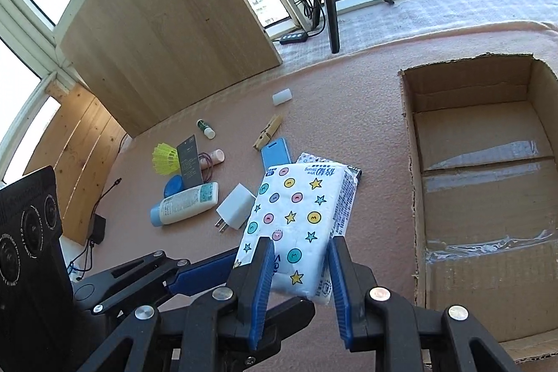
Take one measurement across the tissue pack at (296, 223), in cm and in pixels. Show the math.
Actual size ≈ 6.9 cm
Edge pixels: (280, 292), (311, 161)
Size in pixels = sqrt((311 - 280)^2 + (292 - 161)^2) = 135 px
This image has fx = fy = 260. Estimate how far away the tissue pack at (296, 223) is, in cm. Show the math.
Depth = focal length * actual size / size in pixels = 260 * 6.9 / 135 = 13.3 cm
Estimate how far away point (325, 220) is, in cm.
12.0
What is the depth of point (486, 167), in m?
0.204
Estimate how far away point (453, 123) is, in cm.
24.2
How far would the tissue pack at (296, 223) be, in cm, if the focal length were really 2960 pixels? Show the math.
Depth = focal length * actual size / size in pixels = 2960 * 6.9 / 135 = 151.3 cm
